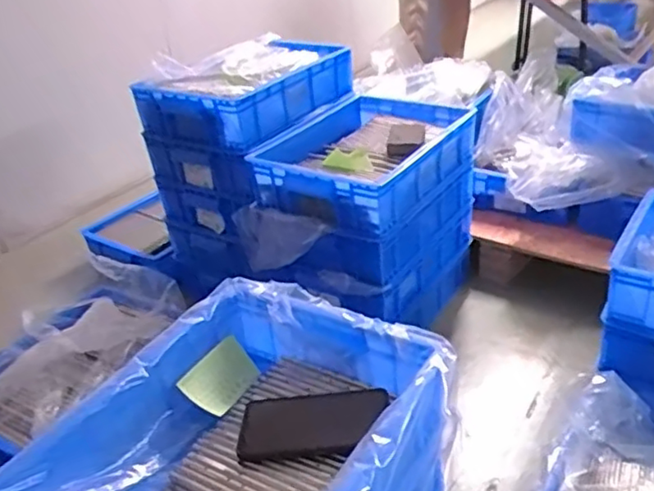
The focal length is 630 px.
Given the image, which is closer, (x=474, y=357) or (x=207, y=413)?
(x=207, y=413)

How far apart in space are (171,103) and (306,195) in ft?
1.214

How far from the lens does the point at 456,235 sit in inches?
54.61

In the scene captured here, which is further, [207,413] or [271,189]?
[271,189]

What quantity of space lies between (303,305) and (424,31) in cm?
200.8

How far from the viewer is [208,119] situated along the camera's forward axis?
1.232 metres

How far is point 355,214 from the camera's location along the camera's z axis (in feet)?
3.627

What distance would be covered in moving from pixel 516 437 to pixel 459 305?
374mm

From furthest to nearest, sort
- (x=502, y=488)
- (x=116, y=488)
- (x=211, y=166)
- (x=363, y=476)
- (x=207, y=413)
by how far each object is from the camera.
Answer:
(x=211, y=166)
(x=502, y=488)
(x=207, y=413)
(x=116, y=488)
(x=363, y=476)

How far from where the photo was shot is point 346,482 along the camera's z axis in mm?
532

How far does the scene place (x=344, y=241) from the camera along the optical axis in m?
1.148

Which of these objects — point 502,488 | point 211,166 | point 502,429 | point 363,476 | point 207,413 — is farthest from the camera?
point 211,166

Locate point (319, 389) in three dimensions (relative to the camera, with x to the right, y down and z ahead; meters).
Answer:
(-0.008, 0.168, 0.732)

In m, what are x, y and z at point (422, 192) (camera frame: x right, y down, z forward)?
(0.181, -0.101, 1.181)

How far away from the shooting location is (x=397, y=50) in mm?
1725

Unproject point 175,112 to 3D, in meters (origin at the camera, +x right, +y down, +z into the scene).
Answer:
(-0.305, -0.268, 1.272)

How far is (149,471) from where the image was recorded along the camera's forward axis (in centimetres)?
68.6

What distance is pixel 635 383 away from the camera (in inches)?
39.49

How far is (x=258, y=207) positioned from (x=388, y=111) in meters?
0.397

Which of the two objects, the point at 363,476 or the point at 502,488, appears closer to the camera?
the point at 363,476

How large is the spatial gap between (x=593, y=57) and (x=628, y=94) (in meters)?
1.263

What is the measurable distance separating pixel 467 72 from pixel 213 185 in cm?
79.0

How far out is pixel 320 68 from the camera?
4.445 ft
